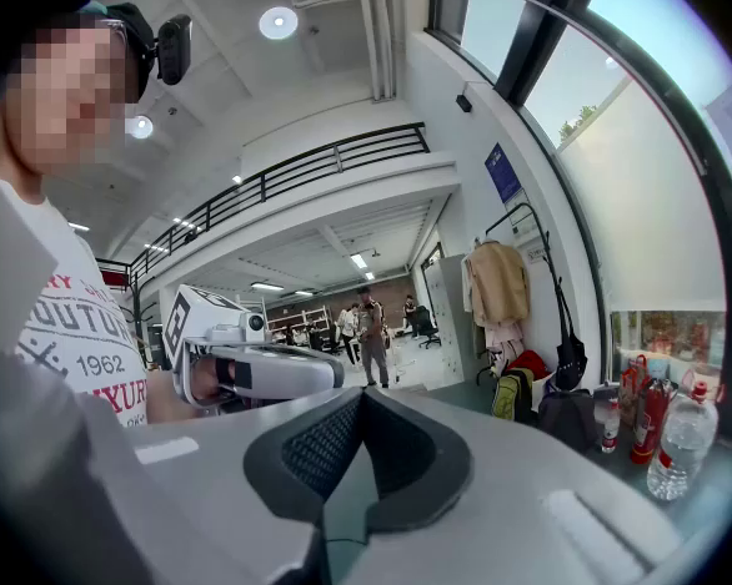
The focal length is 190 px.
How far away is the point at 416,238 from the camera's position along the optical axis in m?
4.684

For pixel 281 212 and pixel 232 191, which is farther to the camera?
pixel 232 191

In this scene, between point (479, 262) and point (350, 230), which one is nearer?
point (479, 262)

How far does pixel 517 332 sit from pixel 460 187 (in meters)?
1.880

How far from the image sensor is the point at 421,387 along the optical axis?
2559mm

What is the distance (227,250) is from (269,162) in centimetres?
174.0

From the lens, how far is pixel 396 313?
6218 millimetres

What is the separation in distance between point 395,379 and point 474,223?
9.218 ft

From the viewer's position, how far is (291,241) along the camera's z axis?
3.327 m

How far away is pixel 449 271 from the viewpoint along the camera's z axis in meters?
2.479

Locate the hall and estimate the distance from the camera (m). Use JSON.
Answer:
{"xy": [370, 336], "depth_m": 3.093}

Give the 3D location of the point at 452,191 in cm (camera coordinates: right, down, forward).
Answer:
(118.1, -139.4, 227.4)

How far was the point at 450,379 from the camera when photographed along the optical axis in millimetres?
2554

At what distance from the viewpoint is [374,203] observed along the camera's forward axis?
2286mm

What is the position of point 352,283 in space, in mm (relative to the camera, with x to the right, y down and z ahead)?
(-455, -304, 6494)

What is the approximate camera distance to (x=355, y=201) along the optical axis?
7.376ft

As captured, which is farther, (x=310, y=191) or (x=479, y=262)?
(x=310, y=191)

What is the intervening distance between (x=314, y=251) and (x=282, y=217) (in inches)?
66.94
